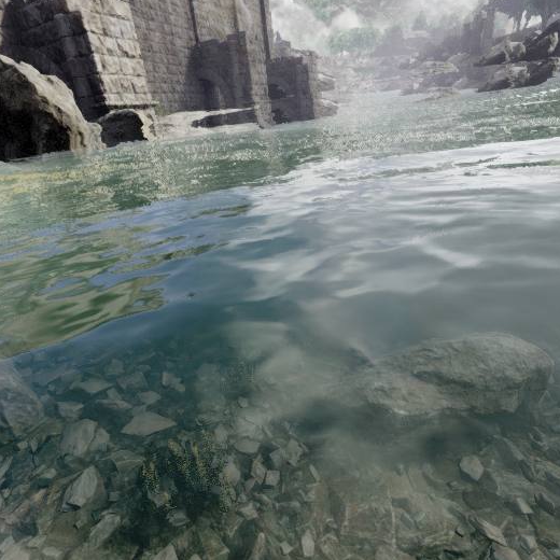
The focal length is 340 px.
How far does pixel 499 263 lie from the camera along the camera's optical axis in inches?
150

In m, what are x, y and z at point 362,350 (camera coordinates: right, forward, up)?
(0.59, 2.48, -0.52)

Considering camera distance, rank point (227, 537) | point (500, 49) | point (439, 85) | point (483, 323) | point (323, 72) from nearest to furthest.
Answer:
point (227, 537) < point (483, 323) < point (439, 85) < point (500, 49) < point (323, 72)

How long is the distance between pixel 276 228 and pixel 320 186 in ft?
5.57

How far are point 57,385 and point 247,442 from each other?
132cm

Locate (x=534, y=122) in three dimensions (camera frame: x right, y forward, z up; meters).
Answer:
(7.74, 11.10, 4.75)

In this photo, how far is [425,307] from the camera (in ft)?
9.89

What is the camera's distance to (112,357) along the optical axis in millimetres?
2350

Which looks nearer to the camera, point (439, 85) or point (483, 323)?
point (483, 323)

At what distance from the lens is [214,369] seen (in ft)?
7.44

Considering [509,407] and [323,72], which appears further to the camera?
[323,72]

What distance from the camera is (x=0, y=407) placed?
1769mm

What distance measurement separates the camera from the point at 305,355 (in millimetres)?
2432

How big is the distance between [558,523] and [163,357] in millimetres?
2305

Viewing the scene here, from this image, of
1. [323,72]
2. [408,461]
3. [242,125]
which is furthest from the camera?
[323,72]

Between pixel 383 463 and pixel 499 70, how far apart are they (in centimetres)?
3854

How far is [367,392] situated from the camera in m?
1.74

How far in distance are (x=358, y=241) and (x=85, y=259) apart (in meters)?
3.15

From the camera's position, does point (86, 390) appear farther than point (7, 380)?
Yes

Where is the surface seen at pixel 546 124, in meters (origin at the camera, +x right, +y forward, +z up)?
(7.74, 10.60, 4.48)

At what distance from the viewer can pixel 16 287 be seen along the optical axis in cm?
318

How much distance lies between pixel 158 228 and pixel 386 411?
398 cm

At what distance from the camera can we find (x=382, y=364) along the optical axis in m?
1.88
